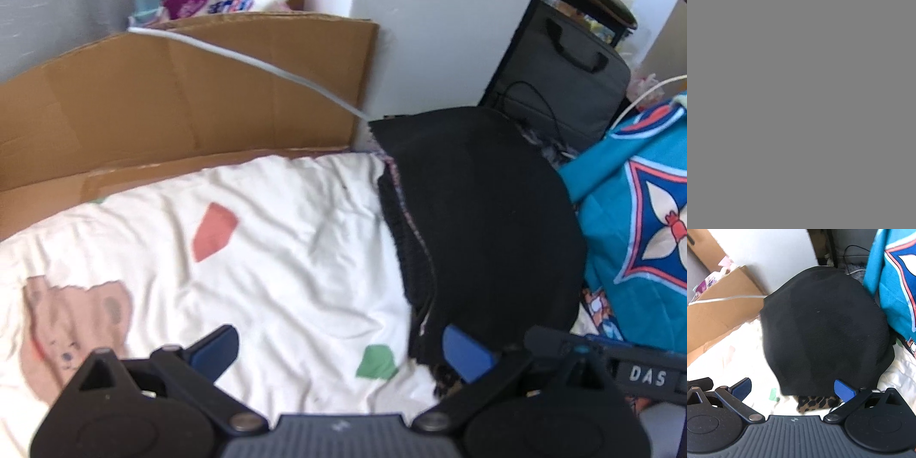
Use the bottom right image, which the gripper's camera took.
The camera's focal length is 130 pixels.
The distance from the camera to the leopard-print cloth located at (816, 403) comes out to 25.9 cm.
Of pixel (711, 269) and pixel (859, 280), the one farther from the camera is pixel (711, 269).
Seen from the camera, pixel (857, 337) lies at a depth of 24.7 cm.
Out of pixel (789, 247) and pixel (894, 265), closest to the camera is pixel (894, 265).
